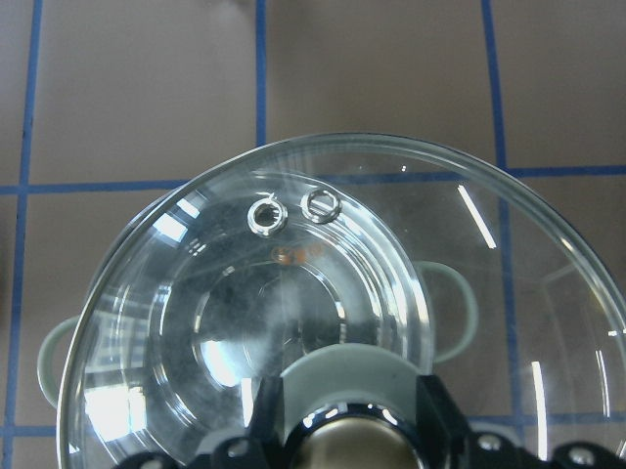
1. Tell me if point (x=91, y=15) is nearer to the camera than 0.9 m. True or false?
True
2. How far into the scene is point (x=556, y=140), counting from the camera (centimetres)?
44.5 cm
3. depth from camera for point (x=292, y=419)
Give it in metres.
0.148 m
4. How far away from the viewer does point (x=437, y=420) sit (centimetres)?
12.9 cm
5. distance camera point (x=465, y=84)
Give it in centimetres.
45.3 cm
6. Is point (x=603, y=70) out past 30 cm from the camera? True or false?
True
